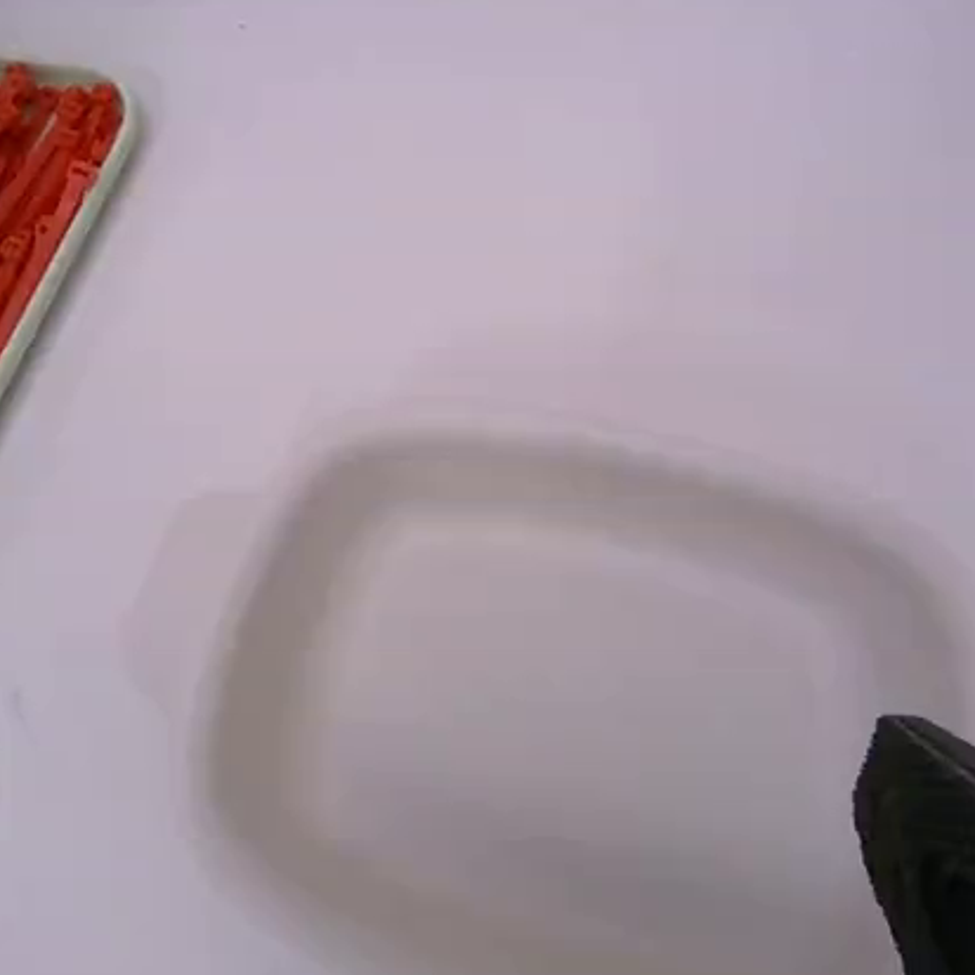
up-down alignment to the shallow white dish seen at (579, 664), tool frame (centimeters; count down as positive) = 10
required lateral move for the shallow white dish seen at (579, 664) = right
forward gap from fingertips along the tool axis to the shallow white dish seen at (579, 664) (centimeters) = 14
